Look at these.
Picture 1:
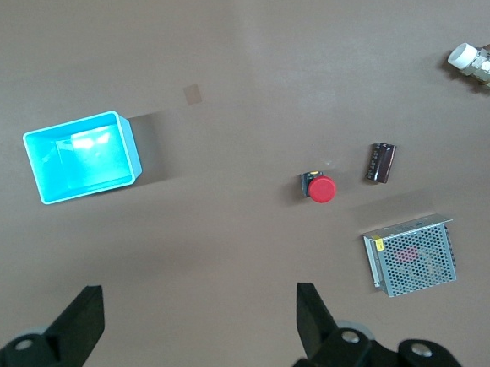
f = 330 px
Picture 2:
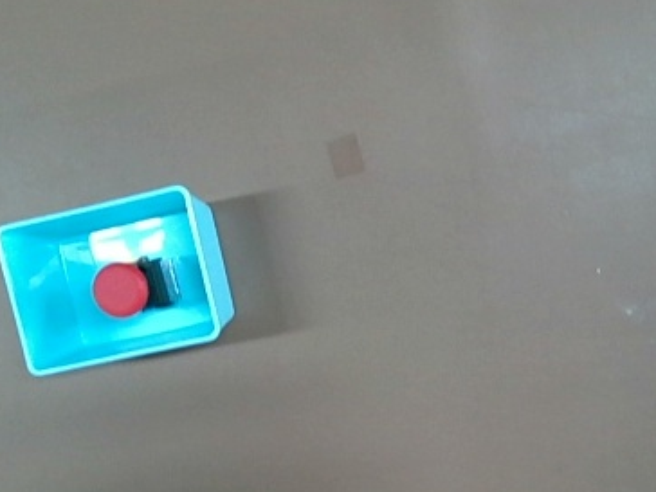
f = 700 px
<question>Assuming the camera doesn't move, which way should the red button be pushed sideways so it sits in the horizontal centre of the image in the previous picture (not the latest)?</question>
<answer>left</answer>
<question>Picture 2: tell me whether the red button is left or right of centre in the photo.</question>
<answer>left</answer>
